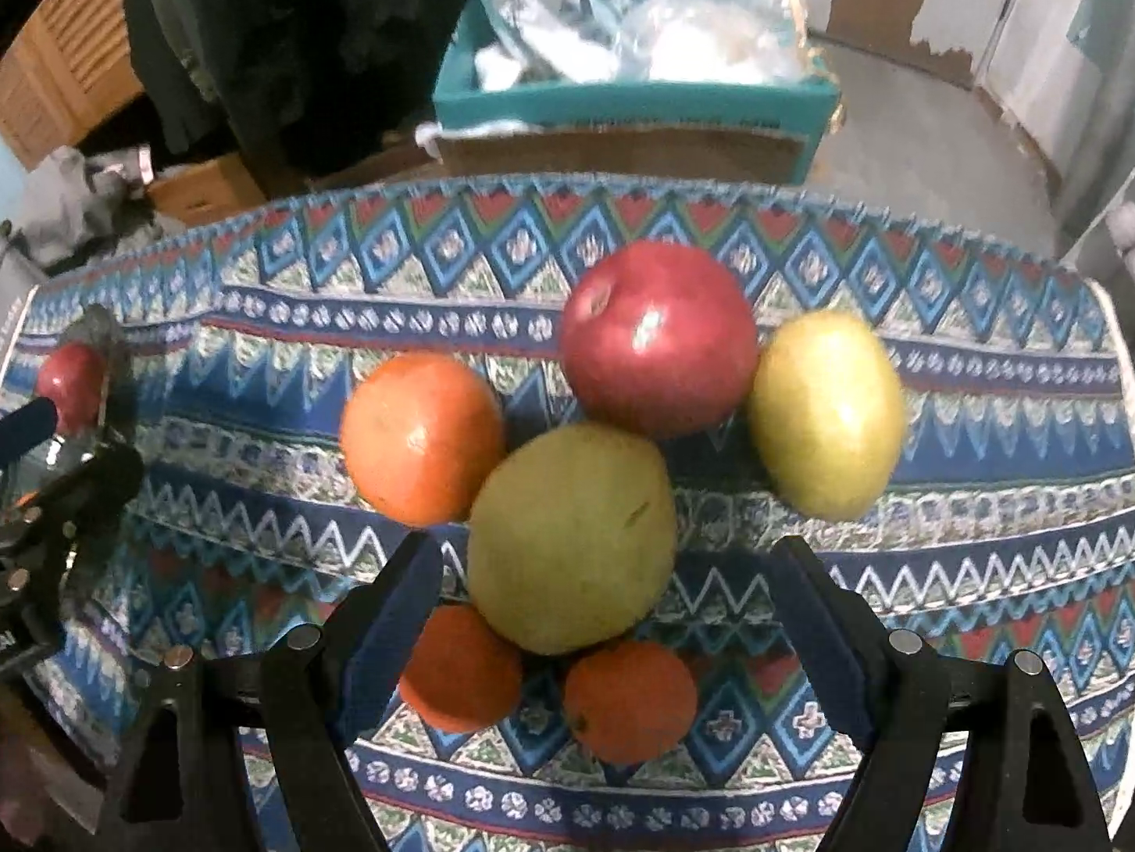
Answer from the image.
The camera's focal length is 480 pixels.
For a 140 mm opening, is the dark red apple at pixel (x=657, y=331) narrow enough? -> Yes
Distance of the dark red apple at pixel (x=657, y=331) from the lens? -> About 144 mm
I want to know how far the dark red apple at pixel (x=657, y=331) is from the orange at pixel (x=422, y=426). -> About 81 mm
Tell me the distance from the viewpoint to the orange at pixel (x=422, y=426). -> About 150 mm
